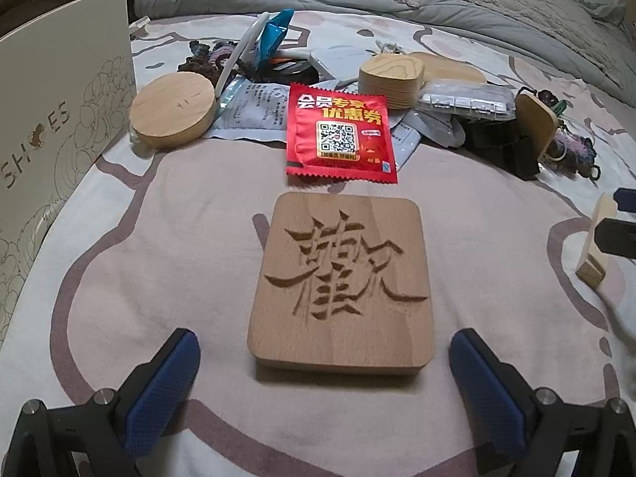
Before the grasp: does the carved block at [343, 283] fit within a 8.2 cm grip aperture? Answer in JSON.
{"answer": true}
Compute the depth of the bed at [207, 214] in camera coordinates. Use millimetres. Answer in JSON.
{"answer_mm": 143}
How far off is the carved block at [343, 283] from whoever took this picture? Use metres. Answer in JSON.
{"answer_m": 0.106}
